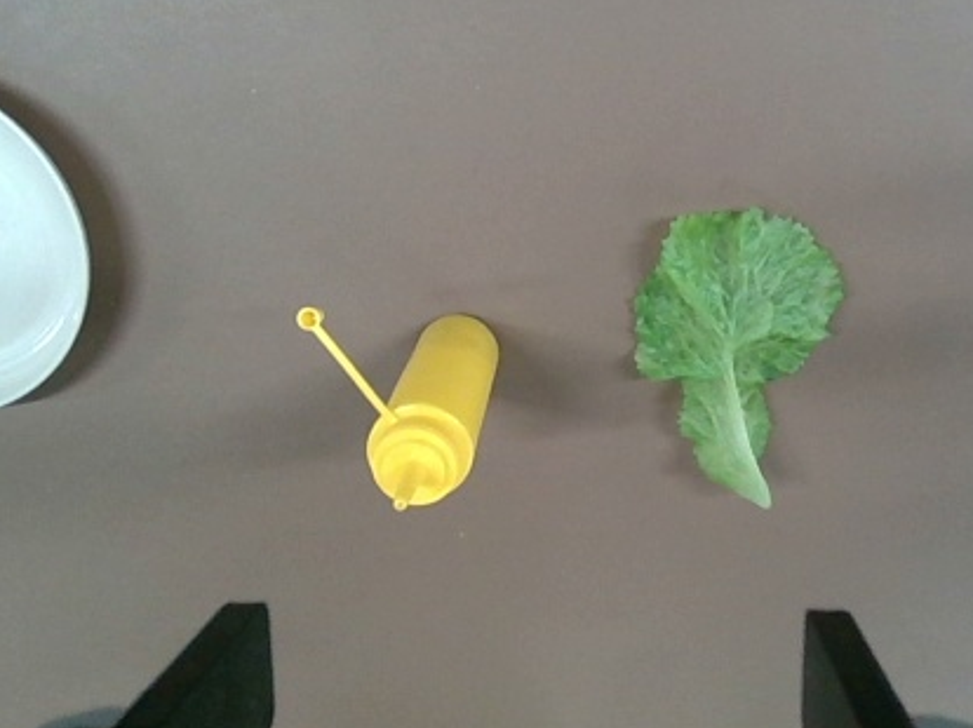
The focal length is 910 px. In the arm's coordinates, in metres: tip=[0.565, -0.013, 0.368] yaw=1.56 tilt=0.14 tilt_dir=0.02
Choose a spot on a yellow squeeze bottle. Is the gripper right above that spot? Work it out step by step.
Yellow squeeze bottle: at (424, 437)
Spot straight below the gripper: (577, 242)
Offset right in the picture ≈ -0.064 m
Offset up in the picture ≈ -0.057 m
Picture right, in the arm's axes = (cos(yaw), sin(yaw)) = (cos(1.56), sin(1.56)) = (0.011, 1.000)
Picture up, in the arm's axes = (-sin(yaw), cos(yaw)) = (-1.000, 0.011)
Move = offset right × picture right + offset up × picture up = -0.064 × (0.011, 1.000) + (-0.057) × (-1.000, 0.011) = (0.056, -0.065) m
Goal = tip + move = (0.565, -0.013) + (0.056, -0.065) = (0.621, -0.078) m
Length of the move = √(0.056² + (-0.065)²) = 0.086 m
Lined up (within 0.02 m)? 0.086 ≥ 0.02, so no
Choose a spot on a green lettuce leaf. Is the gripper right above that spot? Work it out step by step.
Green lettuce leaf: at (736, 301)
Spot straight below the gripper: (577, 242)
Offset right in the picture ≈ 0.089 m
Offset up in the picture ≈ -0.032 m
Picture right, in the arm's axes = (cos(yaw), sin(yaw)) = (cos(1.56), sin(1.56)) = (0.011, 1.000)
Picture up, in the arm's axes = (-sin(yaw), cos(yaw)) = (-1.000, 0.011)
Move = offset right × picture right + offset up × picture up = 0.089 × (0.011, 1.000) + (-0.032) × (-1.000, 0.011) = (0.033, 0.089) m
Goal = tip + move = (0.565, -0.013) + (0.033, 0.089) = (0.598, 0.076) m
Length of the move = √(0.033² + 0.089²) = 0.095 m
Lined up (within 0.02 m)? 0.095 ≥ 0.02, so no
